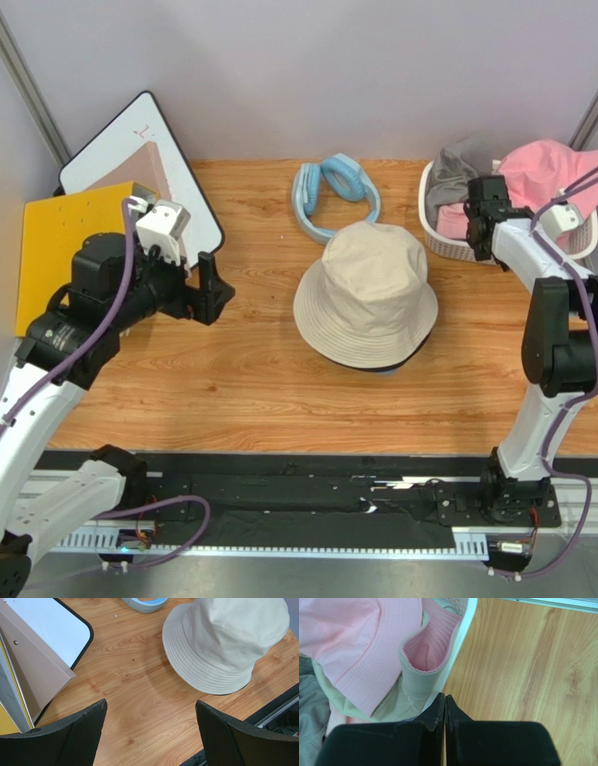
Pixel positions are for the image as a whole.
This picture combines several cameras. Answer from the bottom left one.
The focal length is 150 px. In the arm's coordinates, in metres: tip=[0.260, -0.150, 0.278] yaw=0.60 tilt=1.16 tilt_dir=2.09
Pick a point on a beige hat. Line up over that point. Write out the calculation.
Beige hat: pixel (225, 636)
Spot straight below the gripper: (132, 717)
Offset right in the picture ≈ 0.135 m
Offset up in the picture ≈ 0.125 m
Picture right, in the arm's axes = (cos(yaw), sin(yaw)) = (cos(0.60), sin(0.60)) = (0.825, 0.565)
Picture up, in the arm's axes = (-sin(yaw), cos(yaw)) = (-0.565, 0.825)
Move = offset right * picture right + offset up * picture up = 0.135 * (0.825, 0.565) + 0.125 * (-0.565, 0.825) = (0.041, 0.179) m
New position = tip + move = (0.260, -0.150) + (0.041, 0.179) = (0.301, 0.029) m
Distance to move = sqrt(0.041^2 + 0.179^2) = 0.184 m
Lined up already (within 0.02 m)? 0.184 >= 0.02, so no
